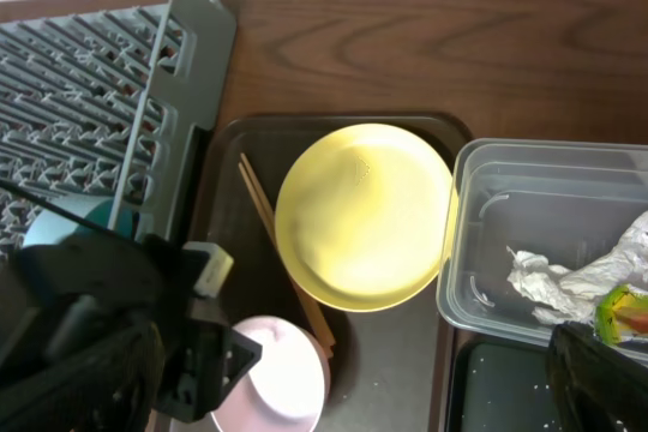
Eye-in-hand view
Query: How far away is the round yellow plate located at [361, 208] from the hand's fingertips? (Unit: cm)
Result: 30.9 cm
